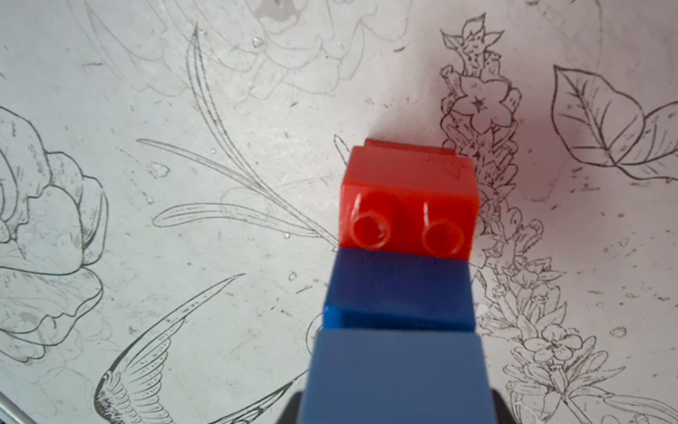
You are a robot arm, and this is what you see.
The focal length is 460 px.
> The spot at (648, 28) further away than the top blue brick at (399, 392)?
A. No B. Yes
B.
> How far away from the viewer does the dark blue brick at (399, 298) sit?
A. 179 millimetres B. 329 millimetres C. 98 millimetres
C.
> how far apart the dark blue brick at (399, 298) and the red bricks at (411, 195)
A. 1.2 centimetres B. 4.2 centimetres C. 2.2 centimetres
C.
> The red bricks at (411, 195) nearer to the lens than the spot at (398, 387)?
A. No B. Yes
A.
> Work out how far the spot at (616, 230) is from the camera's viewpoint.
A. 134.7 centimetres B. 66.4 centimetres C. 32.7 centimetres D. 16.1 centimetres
D.
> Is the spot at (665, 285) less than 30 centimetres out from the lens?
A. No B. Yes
B.
